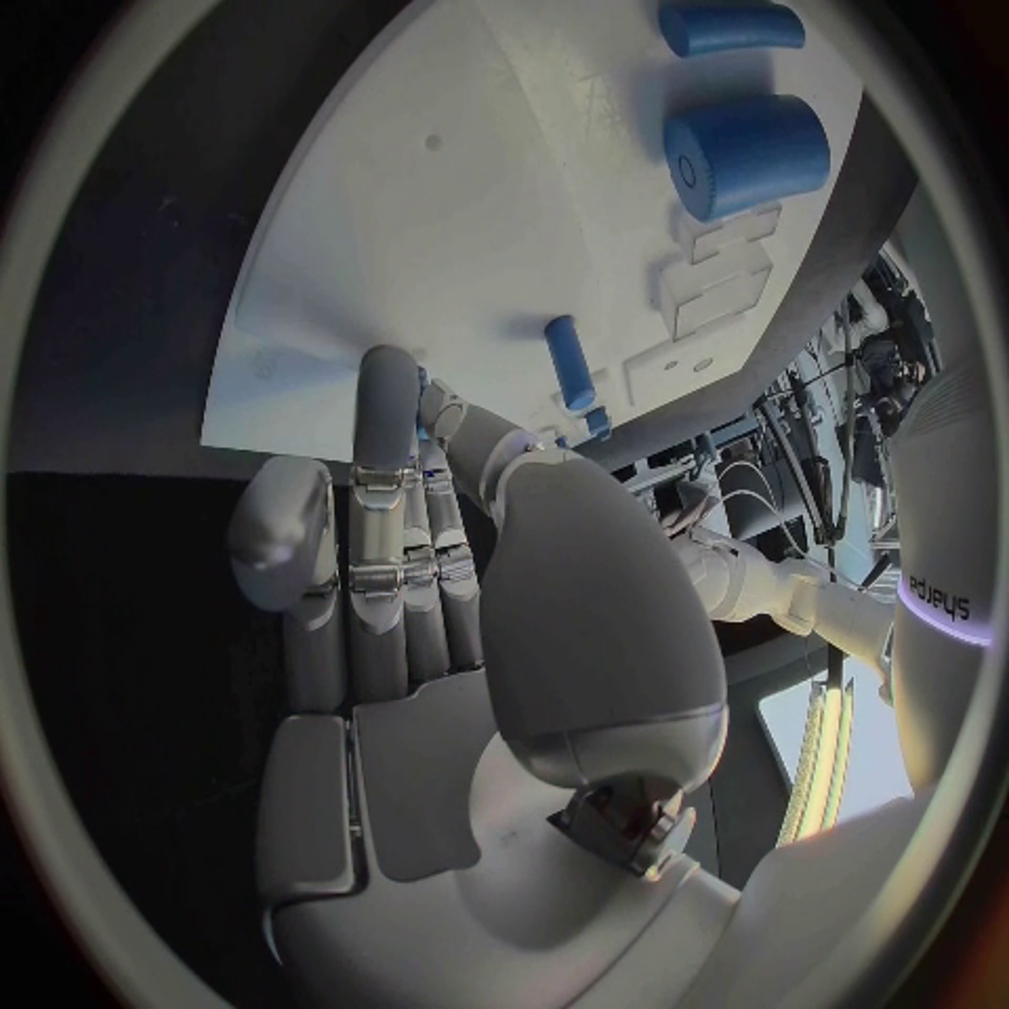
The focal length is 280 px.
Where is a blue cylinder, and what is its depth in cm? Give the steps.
Location: (562, 337)
Opposite edges: (556, 320), (584, 409)
Span in pixels = sqrt((584 - 556)**2 + (409 - 320)**2) = 93 px
Real span ~ 4.1 cm
Distance = focal length * real span / span in pixels = 280 * 4.1 / 93 = 12.3 cm
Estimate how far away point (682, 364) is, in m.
0.220
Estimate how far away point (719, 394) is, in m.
0.356
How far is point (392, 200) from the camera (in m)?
0.068
